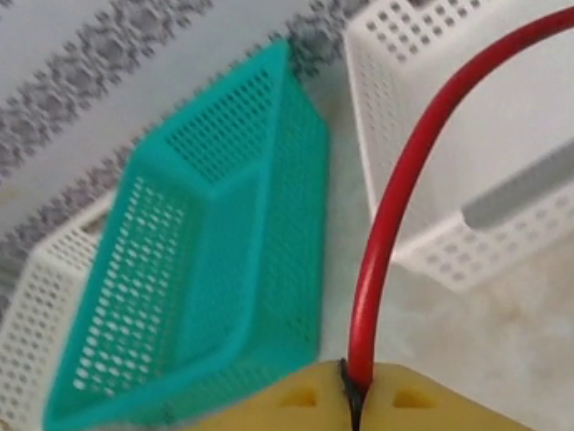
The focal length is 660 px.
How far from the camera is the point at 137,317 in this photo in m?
0.685

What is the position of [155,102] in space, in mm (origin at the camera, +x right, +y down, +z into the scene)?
(-151, -132, 768)

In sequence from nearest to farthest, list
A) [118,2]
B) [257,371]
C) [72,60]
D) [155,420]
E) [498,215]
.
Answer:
[498,215] → [257,371] → [155,420] → [118,2] → [72,60]

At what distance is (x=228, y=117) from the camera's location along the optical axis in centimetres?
73.2

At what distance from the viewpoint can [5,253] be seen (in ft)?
3.365

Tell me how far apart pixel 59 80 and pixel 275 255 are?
15.33 inches

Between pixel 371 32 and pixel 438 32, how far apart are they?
6.4 cm

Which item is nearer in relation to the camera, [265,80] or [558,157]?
[558,157]

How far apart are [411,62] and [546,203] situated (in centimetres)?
28.3

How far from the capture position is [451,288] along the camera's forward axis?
0.456 m

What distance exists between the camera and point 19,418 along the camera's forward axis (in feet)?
2.732

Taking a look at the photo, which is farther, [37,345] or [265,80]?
[37,345]

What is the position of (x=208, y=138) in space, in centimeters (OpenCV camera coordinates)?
(-8.8, -8.9, 75.8)

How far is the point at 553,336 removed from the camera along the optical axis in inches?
15.58

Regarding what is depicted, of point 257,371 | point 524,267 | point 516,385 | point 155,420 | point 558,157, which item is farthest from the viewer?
point 155,420

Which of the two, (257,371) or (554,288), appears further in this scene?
(257,371)

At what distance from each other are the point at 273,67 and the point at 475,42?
0.208 meters

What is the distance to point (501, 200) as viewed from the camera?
372mm

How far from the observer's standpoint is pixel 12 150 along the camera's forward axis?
0.850m

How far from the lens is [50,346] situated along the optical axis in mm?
897

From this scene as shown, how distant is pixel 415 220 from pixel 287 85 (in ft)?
0.652

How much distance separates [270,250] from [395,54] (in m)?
0.247

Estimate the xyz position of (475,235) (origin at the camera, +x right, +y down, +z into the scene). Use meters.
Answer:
(0.118, 0.012, 0.404)
